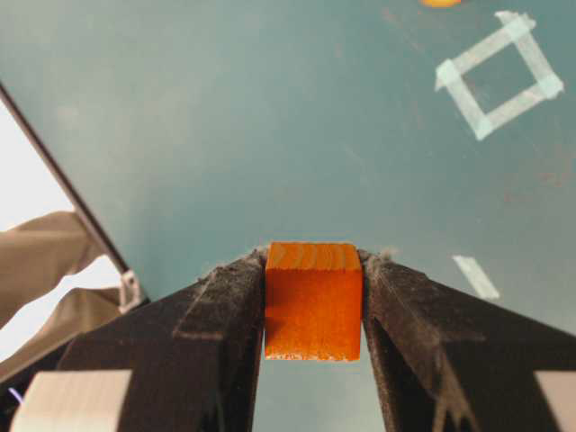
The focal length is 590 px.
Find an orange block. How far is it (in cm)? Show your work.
Position in the image: (314, 301)
Endpoints: (312, 359), (315, 243)
Apparent size = √((315 - 312)² + (359 - 243)²) = 116 px
True size ≈ 2.8 cm
Distance = focal length × true size / apparent size = 590 × 2.8 / 116 = 14.2 cm
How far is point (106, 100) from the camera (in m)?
0.473
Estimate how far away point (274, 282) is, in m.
0.133
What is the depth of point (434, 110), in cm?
42.9
